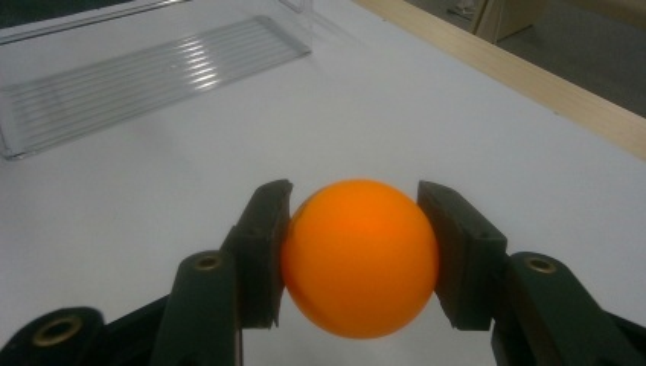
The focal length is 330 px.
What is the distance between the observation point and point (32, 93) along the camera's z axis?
26.3 centimetres

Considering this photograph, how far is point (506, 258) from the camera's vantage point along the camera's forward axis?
0.069 m

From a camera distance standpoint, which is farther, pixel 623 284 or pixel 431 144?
pixel 431 144

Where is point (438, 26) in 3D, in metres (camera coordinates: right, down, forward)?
(0.143, -0.193, 0.407)

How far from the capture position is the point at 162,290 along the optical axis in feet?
0.557

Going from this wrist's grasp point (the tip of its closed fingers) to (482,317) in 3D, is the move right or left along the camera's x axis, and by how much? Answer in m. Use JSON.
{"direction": "right", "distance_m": 0.026}

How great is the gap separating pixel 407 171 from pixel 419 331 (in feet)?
0.341

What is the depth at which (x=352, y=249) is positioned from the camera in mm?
68

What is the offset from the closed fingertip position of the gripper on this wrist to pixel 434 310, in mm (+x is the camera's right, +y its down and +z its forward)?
(49, 58, 56)

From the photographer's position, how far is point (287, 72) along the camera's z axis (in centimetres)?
29.7

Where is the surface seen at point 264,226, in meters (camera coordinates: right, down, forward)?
(-0.013, 0.010, 0.074)

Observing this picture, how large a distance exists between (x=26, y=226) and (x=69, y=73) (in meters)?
0.155

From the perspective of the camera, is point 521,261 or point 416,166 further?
point 416,166

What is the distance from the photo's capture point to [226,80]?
11.10 inches

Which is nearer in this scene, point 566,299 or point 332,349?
point 566,299

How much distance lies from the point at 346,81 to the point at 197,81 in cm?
12.8

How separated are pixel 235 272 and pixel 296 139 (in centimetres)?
18.5

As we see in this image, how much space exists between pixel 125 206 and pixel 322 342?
0.465ft

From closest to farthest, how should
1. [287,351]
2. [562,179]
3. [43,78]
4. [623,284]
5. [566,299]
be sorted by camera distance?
[566,299], [287,351], [623,284], [562,179], [43,78]

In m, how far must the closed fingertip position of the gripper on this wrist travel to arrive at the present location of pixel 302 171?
0.114

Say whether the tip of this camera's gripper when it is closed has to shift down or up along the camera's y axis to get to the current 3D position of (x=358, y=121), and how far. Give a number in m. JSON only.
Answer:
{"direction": "up", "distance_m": 0.054}

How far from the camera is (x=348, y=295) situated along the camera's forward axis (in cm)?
6.8

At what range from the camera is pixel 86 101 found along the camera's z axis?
10.21 inches

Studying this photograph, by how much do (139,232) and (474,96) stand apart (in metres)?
0.274

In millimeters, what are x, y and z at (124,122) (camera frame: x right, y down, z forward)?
(-149, -45, 248)

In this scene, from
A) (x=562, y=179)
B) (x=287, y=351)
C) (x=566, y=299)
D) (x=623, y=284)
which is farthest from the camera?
(x=562, y=179)

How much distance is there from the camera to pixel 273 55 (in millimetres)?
309
